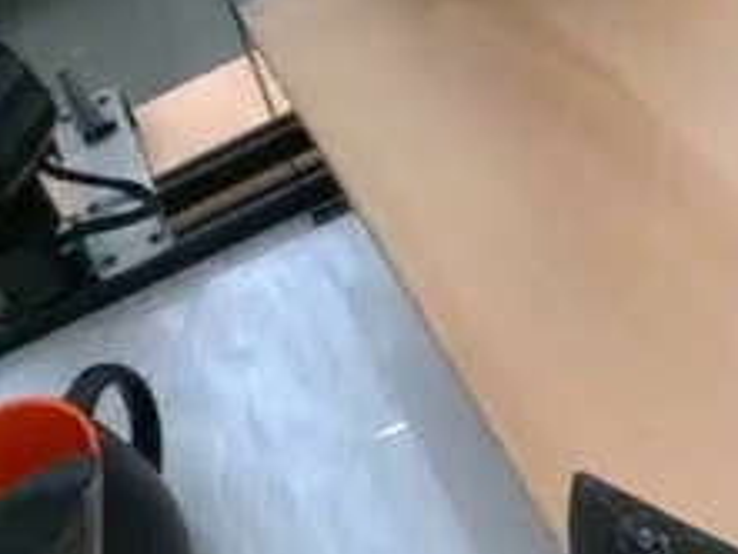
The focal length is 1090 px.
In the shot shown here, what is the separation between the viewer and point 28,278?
1.987ft

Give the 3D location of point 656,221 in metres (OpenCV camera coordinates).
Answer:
(0.090, -0.017, 0.365)

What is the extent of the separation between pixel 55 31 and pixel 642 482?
2.548 meters

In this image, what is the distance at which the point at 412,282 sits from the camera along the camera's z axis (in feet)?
1.231

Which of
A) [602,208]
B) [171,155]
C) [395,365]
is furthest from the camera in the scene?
[171,155]

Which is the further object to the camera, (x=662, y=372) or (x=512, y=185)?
(x=512, y=185)

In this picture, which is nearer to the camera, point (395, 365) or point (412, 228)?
point (412, 228)

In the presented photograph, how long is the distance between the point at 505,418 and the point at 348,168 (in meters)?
0.139

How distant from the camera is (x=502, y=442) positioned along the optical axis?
12.72 inches

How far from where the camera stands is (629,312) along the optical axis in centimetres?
34.1

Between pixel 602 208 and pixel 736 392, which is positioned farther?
pixel 602 208

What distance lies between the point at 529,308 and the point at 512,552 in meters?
0.152

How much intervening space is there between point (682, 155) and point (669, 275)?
0.055 metres

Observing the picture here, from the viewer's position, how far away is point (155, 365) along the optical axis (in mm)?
589

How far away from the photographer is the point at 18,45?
8.593 ft

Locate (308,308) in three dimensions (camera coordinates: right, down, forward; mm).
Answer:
(-34, 17, 588)

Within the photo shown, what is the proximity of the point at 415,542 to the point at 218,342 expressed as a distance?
172 millimetres

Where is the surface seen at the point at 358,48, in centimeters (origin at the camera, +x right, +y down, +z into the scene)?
(-0.6, -9.9, 47.8)

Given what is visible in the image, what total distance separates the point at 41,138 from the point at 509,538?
315 mm

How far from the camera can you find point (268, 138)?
2.184ft

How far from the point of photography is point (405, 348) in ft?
1.815

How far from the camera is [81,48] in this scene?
252.2 centimetres

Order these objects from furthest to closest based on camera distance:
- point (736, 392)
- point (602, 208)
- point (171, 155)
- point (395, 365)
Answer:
point (171, 155) → point (395, 365) → point (602, 208) → point (736, 392)
